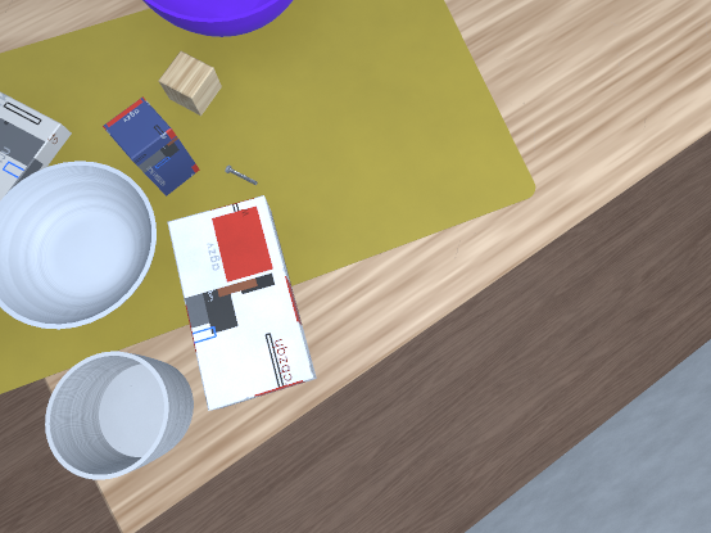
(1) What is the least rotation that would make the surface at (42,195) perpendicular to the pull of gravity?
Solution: 56 deg
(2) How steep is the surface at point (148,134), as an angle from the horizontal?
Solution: 1 deg
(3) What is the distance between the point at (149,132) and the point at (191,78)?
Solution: 7.2cm
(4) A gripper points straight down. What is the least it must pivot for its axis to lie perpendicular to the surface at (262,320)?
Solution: 0 deg
